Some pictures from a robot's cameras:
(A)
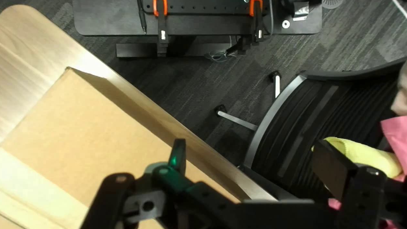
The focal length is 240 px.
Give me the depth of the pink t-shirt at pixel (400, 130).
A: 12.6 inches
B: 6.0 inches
A
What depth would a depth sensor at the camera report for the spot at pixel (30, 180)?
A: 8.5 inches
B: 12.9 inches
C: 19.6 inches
B
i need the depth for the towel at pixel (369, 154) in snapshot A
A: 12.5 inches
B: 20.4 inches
A
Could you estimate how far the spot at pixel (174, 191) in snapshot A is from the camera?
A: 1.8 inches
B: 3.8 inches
B
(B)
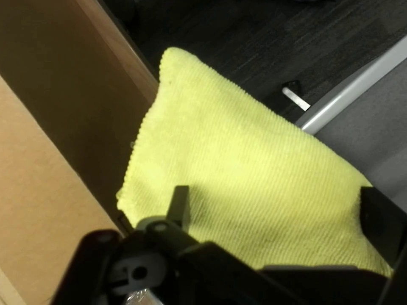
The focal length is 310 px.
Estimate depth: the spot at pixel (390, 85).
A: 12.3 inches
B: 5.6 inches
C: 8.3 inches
B
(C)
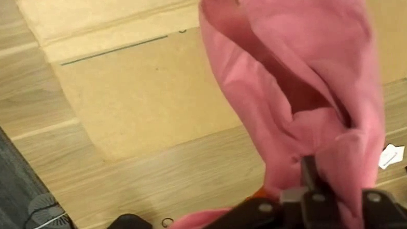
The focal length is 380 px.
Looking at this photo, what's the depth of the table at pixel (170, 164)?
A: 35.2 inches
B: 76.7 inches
A
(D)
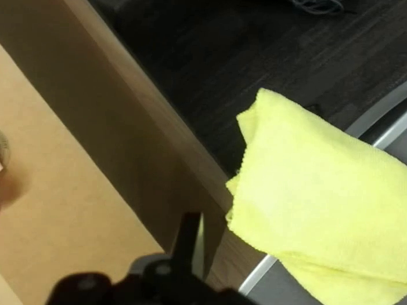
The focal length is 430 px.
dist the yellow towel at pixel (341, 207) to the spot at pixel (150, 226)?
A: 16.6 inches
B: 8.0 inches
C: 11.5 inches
B
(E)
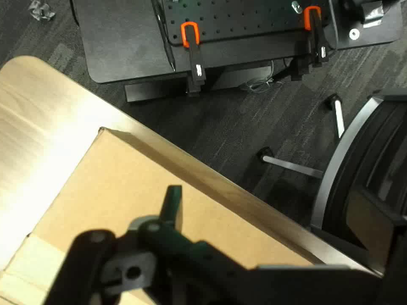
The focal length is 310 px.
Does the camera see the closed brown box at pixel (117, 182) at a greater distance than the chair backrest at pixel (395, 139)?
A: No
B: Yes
A
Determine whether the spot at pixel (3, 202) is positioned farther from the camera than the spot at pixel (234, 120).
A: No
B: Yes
A
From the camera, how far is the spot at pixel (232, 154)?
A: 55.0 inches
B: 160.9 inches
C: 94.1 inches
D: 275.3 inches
A
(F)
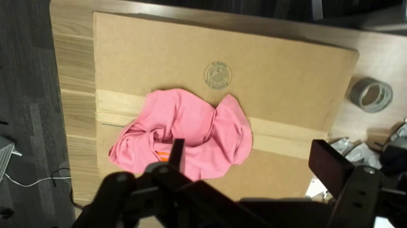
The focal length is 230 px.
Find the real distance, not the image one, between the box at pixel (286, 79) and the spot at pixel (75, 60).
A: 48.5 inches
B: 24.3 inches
B
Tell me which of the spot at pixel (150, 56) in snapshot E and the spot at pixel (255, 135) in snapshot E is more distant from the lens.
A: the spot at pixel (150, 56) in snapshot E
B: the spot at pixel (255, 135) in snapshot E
B
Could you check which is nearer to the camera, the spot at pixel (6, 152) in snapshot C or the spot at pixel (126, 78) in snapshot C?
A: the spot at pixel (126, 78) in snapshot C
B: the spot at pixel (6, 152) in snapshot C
A
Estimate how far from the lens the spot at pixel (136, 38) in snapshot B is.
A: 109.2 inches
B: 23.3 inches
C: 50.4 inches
C
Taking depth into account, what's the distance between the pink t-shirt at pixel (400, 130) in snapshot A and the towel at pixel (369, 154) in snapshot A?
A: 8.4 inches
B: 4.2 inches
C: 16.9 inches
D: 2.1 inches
D
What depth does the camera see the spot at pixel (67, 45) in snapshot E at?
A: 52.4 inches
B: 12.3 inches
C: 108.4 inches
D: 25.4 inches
A
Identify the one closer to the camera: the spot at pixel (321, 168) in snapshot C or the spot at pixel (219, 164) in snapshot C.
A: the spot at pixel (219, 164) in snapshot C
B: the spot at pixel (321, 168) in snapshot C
B
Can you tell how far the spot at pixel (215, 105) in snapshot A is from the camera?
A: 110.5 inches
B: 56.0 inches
B
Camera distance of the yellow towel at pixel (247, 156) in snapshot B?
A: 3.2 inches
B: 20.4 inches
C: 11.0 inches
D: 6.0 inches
D
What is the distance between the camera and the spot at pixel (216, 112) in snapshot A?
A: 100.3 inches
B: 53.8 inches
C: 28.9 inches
B
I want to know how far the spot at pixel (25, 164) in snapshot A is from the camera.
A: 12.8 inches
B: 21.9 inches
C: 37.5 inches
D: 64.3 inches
A
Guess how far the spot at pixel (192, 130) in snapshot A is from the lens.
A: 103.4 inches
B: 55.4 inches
B
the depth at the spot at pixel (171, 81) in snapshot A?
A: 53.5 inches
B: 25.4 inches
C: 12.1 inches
A
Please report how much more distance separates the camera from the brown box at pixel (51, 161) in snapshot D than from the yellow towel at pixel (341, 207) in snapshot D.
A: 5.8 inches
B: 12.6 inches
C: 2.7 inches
A
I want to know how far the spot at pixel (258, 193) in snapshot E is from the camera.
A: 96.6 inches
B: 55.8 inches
B
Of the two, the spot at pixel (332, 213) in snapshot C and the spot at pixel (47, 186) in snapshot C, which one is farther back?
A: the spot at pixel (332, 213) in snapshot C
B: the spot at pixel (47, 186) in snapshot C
B
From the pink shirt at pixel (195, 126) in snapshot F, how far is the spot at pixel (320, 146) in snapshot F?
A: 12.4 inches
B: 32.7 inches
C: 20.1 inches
A
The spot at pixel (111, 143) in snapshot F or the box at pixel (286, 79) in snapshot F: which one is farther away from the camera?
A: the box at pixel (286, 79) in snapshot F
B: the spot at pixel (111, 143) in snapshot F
B
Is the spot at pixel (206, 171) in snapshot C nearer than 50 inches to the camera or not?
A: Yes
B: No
A
